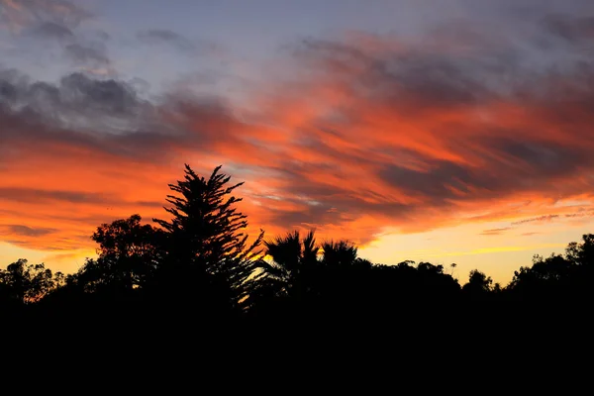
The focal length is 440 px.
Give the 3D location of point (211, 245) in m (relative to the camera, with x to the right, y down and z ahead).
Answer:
(-3.71, 2.04, 19.28)

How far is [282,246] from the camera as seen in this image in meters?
20.2

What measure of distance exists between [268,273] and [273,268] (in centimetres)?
31

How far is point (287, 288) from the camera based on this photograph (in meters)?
19.5

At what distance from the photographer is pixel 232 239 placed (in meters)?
19.4

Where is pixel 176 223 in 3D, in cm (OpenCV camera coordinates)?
(-527, 111, 1950)

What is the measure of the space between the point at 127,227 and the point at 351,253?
35799mm

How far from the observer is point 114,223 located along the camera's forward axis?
164 feet

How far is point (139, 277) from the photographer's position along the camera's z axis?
19.6 meters

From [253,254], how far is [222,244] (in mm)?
1449

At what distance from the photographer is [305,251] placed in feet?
67.8

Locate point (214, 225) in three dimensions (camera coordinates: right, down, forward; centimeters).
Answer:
(-362, 119, 1947)

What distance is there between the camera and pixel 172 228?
19547mm

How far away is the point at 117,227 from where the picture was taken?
50.0m

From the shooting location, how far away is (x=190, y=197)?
65.1 ft

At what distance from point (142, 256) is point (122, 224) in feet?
104
